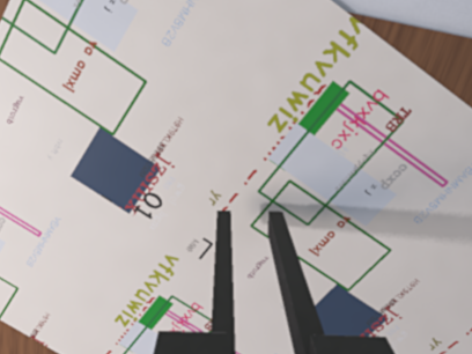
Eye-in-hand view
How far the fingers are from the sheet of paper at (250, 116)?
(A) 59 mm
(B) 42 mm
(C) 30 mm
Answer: B
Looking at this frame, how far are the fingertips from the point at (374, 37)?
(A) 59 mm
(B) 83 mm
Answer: B
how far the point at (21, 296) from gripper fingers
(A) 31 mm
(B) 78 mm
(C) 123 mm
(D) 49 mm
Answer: C
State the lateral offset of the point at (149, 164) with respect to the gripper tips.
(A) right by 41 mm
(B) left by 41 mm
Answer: B
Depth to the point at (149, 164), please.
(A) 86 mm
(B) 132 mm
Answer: B
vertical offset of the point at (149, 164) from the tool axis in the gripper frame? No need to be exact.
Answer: Up by 20 mm
